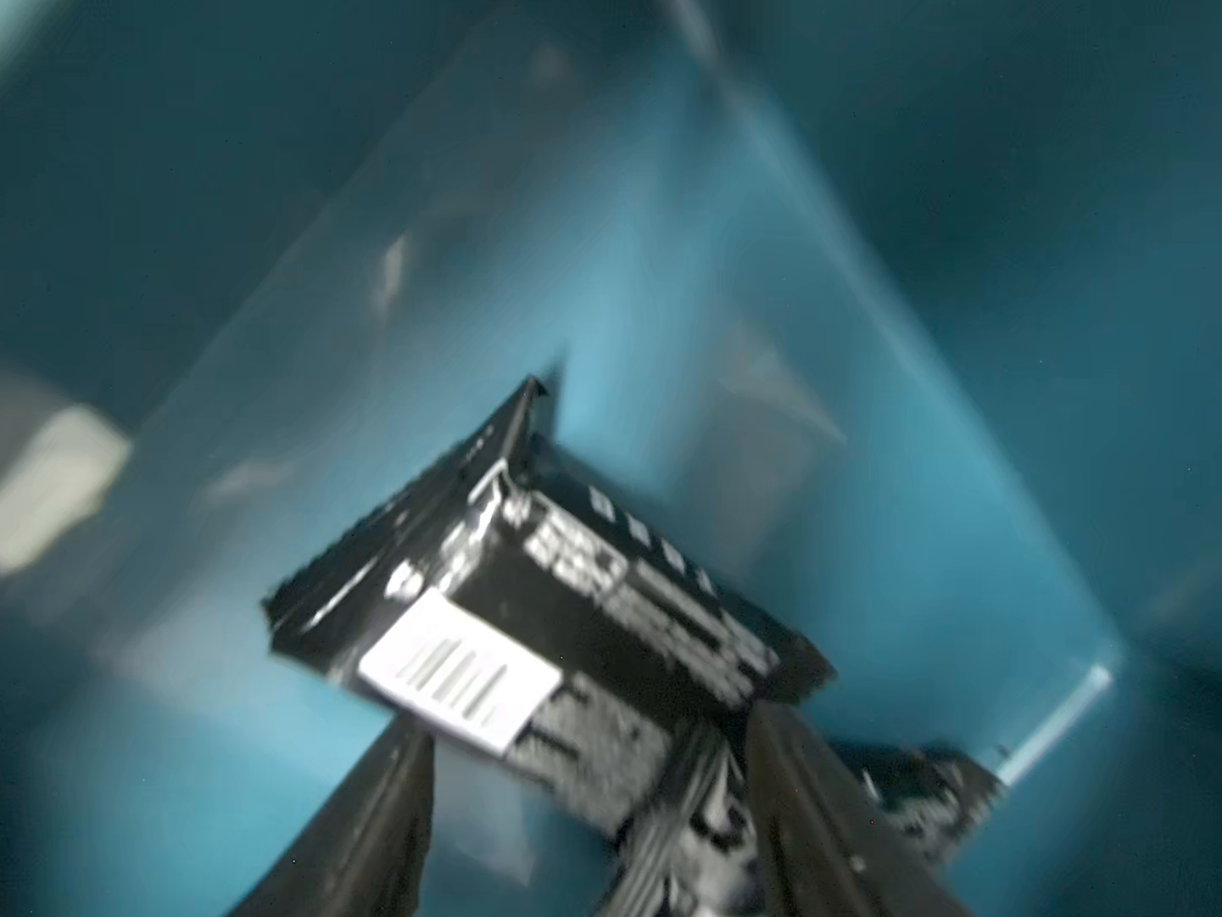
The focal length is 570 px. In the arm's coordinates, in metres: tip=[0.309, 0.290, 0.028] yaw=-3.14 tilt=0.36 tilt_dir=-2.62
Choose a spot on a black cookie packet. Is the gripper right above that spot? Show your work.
Black cookie packet: pixel (555, 604)
Spot straight below the gripper: (577, 732)
Offset right in the image ≈ -0.004 m
Offset up in the image ≈ 0.023 m
Image right, in the arm's axes = (cos(yaw), sin(yaw)) = (cos(-3.14), sin(-3.14)) = (-1.000, -0.002)
Image up, in the arm's axes = (-sin(yaw), cos(yaw)) = (0.002, -1.000)
Move = offset right × image right + offset up × image up = -0.004 × (-1.000, -0.002) + 0.023 × (0.002, -1.000) = (0.004, -0.023) m
Goal = tip + move = (0.309, 0.290) + (0.004, -0.023) = (0.313, 0.267) m
Distance to move = √(0.004² + (-0.023)²) = 0.023 m
Lined up (within 0.02 m)? 0.023 ≥ 0.02, so no
